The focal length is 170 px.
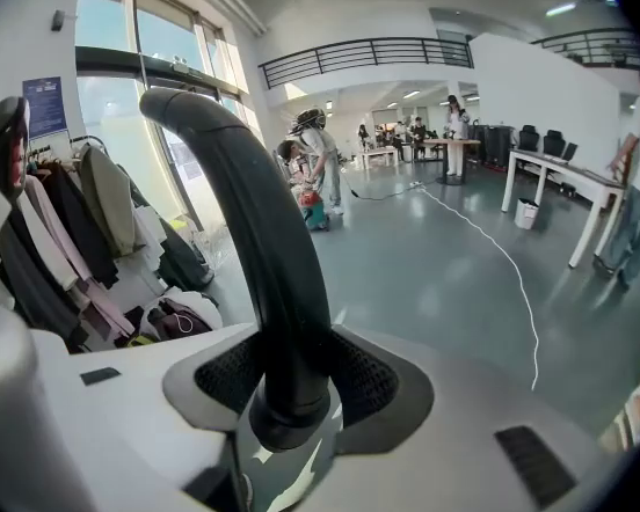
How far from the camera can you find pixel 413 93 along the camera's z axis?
14.597 ft

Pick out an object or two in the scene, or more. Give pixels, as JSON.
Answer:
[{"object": "hose", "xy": [256, 182]}]

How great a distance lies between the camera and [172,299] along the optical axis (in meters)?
0.923

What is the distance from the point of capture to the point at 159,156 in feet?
4.448

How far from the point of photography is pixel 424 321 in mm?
966

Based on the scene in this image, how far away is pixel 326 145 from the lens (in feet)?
6.274

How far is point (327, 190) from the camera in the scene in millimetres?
2438

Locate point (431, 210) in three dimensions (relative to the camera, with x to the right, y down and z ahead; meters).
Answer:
(1.445, -0.561, 2.048)

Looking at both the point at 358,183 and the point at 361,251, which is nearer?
the point at 361,251

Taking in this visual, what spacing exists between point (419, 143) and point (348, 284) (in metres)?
5.613

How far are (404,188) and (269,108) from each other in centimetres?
423.2

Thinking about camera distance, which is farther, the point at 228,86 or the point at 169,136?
the point at 228,86

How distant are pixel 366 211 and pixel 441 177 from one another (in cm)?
217.9

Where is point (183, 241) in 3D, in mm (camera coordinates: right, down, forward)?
(-1129, -106, 1211)

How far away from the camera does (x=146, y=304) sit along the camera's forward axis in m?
1.026

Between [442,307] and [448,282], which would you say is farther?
[448,282]

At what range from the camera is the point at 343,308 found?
1.154 m

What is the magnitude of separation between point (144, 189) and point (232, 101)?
117.25 inches
